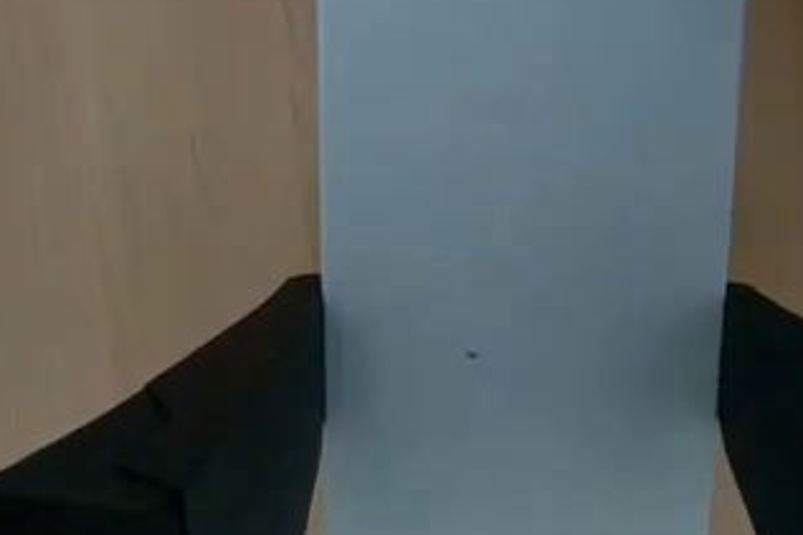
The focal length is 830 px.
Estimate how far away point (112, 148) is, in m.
0.163
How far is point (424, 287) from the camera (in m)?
0.102
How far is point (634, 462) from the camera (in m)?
0.102
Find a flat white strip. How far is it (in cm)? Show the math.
Pixel: (535, 100)
Edges: (320, 174), (733, 174)
Size in the image = 733 - 320 = 413 px
Actual size: about 5.0 cm
Depth = focal length * actual size / size in the image = 830 * 5.0 / 413 = 10.0 cm
